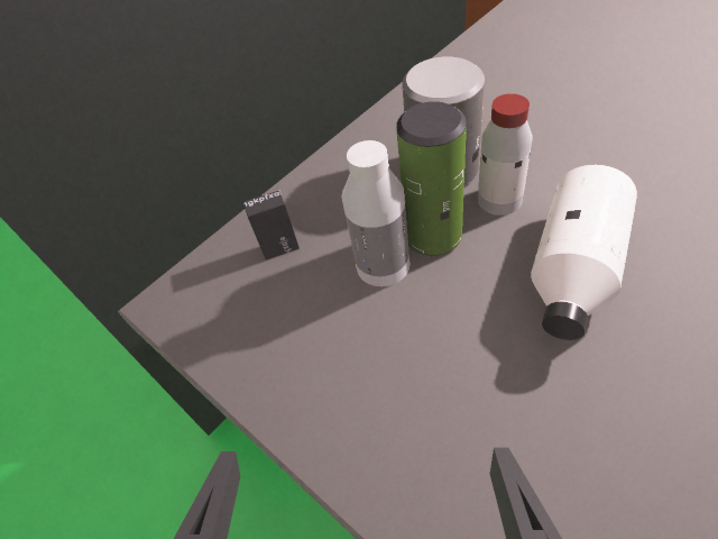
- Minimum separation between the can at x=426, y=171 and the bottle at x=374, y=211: 0.6 cm
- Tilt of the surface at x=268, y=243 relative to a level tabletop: 90 degrees
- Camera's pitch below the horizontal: 51 degrees
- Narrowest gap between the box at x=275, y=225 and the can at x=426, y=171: 10.4 cm
